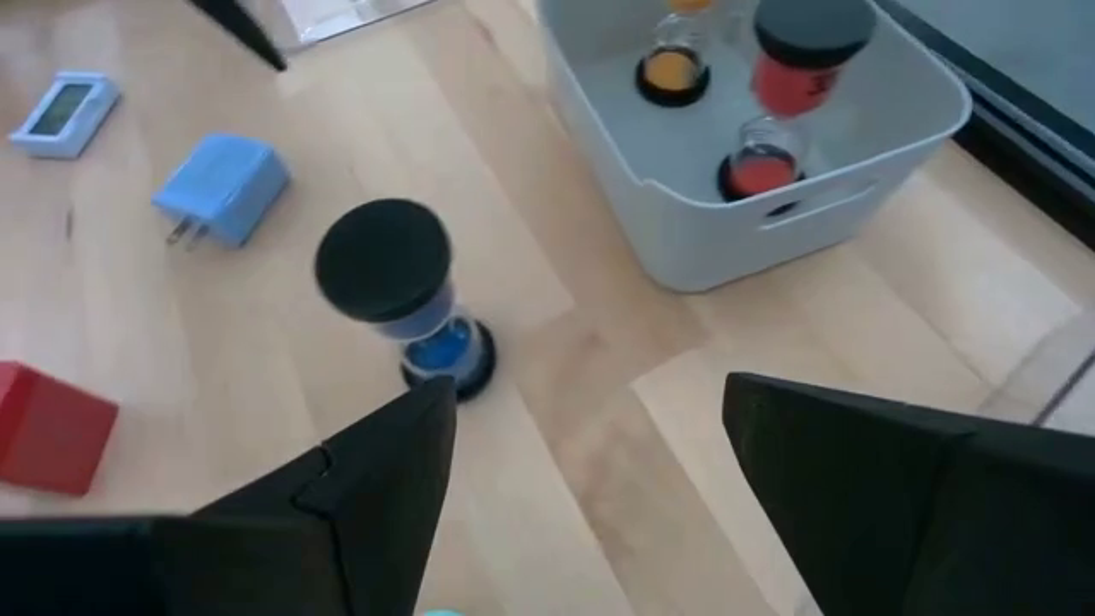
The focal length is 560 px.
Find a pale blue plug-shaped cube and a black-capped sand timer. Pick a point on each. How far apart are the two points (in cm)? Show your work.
Pale blue plug-shaped cube: at (218, 194), depth ≈ 29.8 cm
Black-capped sand timer: at (385, 250), depth ≈ 18.8 cm
Offset in the image plane ≈ 12.9 cm
Depth offset = 29.8 - 18.8 = 11.0 cm
Total distance = sqrt(offset in the image plane^2 + depth offset^2) = sqrt(12.9^2 + 11.0^2) = 17.0 cm
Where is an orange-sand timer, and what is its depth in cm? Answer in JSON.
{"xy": [671, 71], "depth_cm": 33.7}
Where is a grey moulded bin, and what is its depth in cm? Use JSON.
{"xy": [705, 240], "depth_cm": 23.5}
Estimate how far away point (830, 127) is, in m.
0.304
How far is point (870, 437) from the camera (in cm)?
7.0
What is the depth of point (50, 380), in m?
0.238
